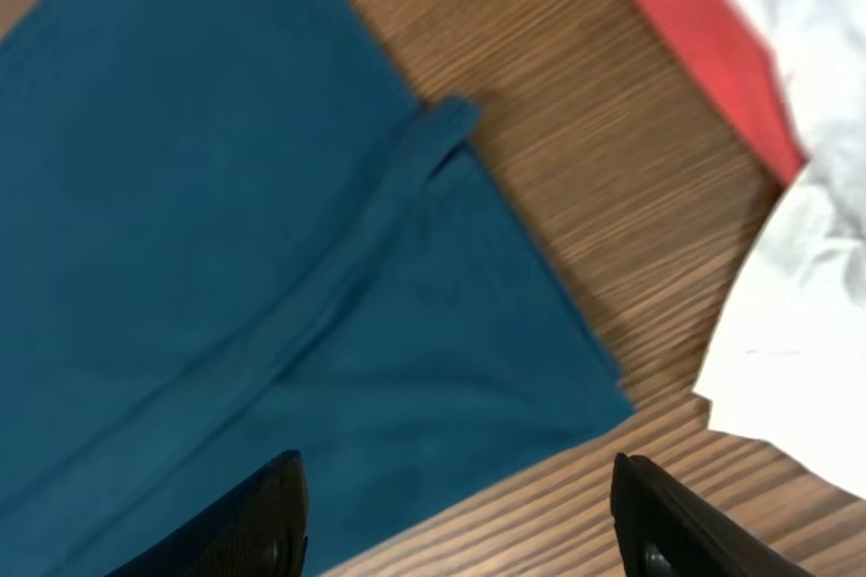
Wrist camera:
Looking at this photo, what's the depth of the blue cloth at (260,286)? No need to be exact.
271mm
Need the left-right offset of the blue cloth wrt the fingertips. No need to be exact.
111mm to the left
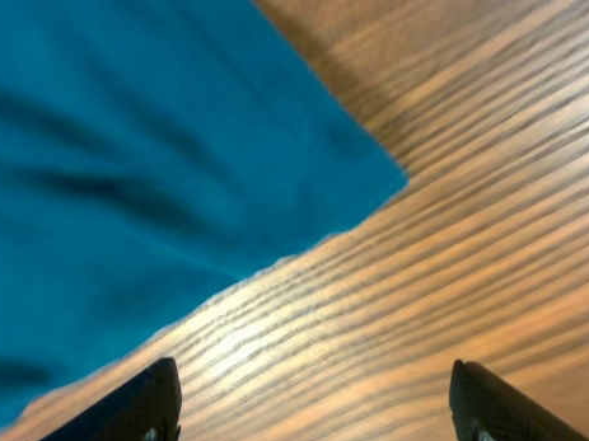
Looking at this photo, what's the depth of the blue cloth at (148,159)? No need to be exact.
140mm
Need the left-right offset of the blue cloth wrt the fingertips. No need to be exact.
60mm to the left
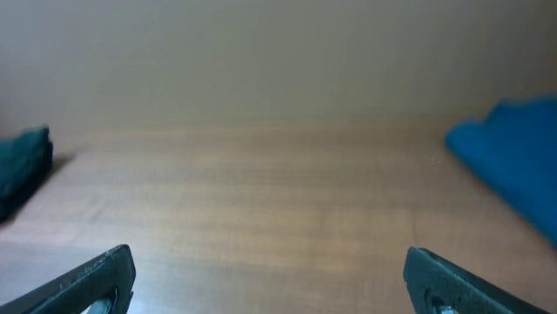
Looking at this photo, what's the depth of the blue cloth at (503,146)? No need to be exact.
382mm
Need the left-right offset of the blue cloth at (503,146) wrt the fingertips. No need to be exact.
309mm to the right
